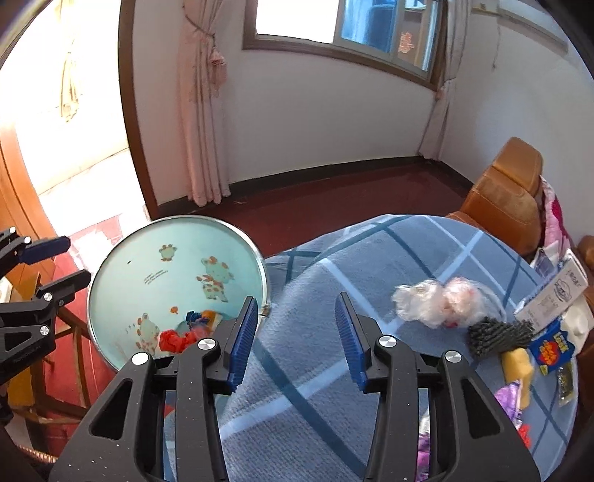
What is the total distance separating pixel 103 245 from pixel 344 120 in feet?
5.62

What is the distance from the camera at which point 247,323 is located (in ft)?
0.32

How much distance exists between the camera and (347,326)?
0.09 meters

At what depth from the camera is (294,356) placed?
0.17 meters

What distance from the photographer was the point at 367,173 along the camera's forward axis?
1828 mm

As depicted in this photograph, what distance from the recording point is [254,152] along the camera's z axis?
1.22 meters

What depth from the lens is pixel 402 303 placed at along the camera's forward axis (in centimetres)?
20.0

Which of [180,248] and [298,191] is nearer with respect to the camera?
[180,248]

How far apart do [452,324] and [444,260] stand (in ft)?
0.34

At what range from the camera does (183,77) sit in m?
0.67

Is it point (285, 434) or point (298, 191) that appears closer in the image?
point (285, 434)

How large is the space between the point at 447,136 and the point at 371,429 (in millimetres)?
2644

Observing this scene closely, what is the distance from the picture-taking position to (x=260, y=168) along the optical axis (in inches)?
51.48

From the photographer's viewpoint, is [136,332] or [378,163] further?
[378,163]

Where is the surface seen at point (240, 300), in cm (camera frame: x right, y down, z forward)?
(-9.0, 9.5, 36.7)

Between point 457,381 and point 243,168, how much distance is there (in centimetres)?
133.6

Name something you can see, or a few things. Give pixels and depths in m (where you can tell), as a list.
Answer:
- blue-grey checked cloth (427, 260): 0.262 m
- blue carton (553, 347)
- white box (561, 293)
- white crinkled plastic bag (434, 299): 0.180 m
- yellow sponge-like block (518, 365)

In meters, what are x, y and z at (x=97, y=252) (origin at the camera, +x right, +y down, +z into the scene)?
(-1.120, 0.052, 0.945)
